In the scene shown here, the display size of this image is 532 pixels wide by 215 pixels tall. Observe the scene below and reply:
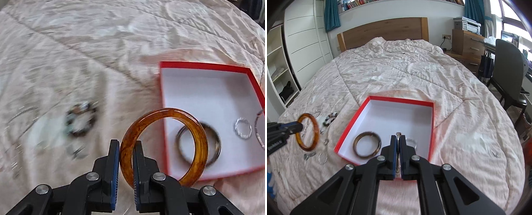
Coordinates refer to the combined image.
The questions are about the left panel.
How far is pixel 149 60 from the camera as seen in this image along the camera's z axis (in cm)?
33.4

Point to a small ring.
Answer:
(242,132)

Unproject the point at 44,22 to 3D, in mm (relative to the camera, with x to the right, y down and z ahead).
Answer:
(-361, -351, 533)

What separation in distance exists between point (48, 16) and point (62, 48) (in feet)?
1.208

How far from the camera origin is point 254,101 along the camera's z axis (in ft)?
0.856

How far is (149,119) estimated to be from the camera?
0.403ft

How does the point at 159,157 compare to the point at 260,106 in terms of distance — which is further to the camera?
the point at 260,106

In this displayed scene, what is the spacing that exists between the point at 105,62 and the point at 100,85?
0.219 feet

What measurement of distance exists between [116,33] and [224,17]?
411 millimetres

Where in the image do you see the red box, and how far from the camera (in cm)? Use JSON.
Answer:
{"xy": [232, 96], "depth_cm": 28.1}

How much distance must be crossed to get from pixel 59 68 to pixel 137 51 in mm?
185

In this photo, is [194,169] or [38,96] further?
[38,96]

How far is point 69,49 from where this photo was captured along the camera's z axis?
1.269 feet

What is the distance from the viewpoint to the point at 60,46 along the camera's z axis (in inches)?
15.81

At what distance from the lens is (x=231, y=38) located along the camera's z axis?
0.387 metres

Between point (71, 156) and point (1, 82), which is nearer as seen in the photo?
point (71, 156)

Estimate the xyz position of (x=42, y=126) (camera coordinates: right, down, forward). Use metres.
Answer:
(-0.161, 0.035, 0.261)

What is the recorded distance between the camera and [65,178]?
0.211 metres

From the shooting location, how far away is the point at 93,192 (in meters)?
0.071

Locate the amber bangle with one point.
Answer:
(174, 119)
